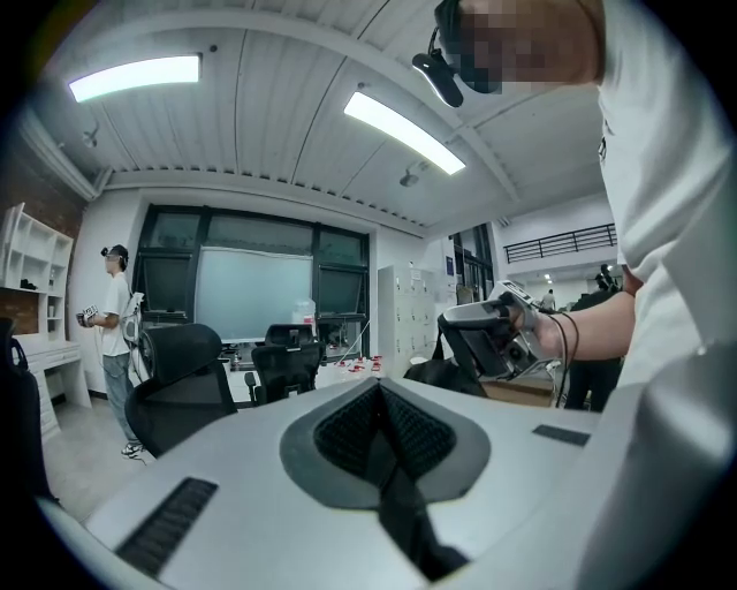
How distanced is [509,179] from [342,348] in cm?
354.5

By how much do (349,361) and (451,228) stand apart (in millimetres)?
2911

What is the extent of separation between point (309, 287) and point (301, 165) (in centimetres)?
168.5

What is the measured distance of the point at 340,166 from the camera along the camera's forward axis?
5.957 ft

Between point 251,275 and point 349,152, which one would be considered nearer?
point 349,152

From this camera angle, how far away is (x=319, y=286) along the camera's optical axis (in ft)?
8.698

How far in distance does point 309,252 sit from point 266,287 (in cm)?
85.4

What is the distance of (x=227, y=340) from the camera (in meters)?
1.902

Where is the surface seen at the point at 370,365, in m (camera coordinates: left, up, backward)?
(0.018, -0.931, -2.155)

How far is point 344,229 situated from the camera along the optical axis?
2.962 metres

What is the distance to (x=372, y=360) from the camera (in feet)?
7.959

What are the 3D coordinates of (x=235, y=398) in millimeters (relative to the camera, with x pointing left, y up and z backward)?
(1635, -1253, -1591)

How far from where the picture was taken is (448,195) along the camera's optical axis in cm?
232.7

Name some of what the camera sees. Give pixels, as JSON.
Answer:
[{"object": "person", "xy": [115, 310]}, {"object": "bag", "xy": [432, 371]}]

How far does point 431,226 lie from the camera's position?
3385 millimetres

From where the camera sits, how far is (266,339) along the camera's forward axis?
3.400 ft

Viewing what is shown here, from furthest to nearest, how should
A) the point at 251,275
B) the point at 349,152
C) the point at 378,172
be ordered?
1. the point at 251,275
2. the point at 378,172
3. the point at 349,152

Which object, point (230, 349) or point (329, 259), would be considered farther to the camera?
point (329, 259)
